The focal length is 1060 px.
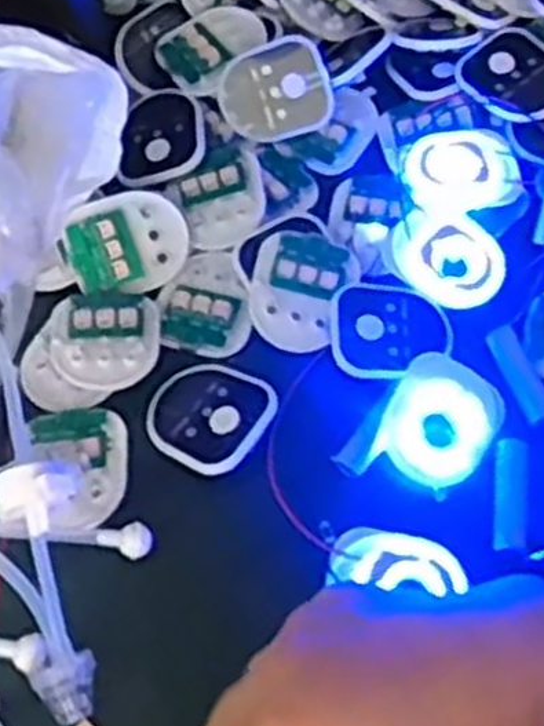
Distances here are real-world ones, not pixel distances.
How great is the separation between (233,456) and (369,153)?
191 millimetres

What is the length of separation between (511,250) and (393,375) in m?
0.10

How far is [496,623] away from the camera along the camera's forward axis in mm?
341

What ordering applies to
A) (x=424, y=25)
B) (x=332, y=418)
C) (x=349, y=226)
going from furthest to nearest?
(x=424, y=25) > (x=349, y=226) > (x=332, y=418)

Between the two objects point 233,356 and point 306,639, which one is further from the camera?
point 233,356

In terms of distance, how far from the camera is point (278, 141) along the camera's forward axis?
567 millimetres

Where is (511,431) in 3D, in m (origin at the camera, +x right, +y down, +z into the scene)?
(0.107, 0.030, 0.473)

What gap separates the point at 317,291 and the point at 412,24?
0.654 feet

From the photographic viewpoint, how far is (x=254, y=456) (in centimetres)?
46.8

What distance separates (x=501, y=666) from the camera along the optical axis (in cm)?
32.7

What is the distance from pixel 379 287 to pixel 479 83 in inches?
5.19

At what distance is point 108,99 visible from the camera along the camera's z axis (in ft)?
1.65

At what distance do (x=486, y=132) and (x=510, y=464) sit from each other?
0.610 feet

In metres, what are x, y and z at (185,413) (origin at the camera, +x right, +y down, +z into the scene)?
(-0.039, 0.022, 0.485)

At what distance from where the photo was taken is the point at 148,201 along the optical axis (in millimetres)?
524

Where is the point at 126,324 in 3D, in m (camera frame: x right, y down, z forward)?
(-0.068, -0.019, 0.500)

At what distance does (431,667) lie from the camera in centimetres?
33.1

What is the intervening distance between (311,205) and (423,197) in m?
0.06

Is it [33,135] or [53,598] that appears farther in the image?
[33,135]

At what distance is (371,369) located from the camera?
48.5cm

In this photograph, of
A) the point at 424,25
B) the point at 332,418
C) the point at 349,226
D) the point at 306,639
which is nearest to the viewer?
the point at 306,639

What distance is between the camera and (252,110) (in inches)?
22.13
